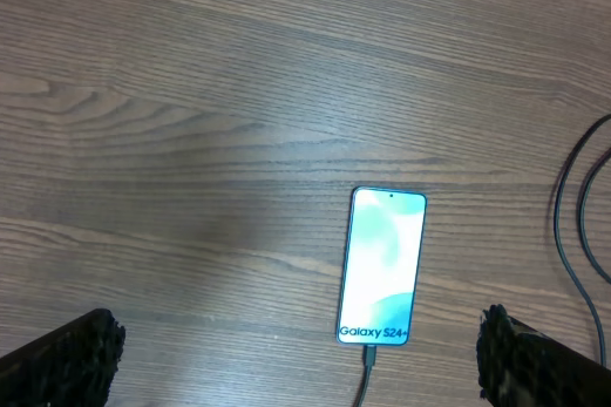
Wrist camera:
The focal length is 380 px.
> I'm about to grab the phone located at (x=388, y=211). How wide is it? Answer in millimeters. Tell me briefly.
Best guess: 73 mm.
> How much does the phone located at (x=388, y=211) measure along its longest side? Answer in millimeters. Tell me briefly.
I'd guess 157 mm.
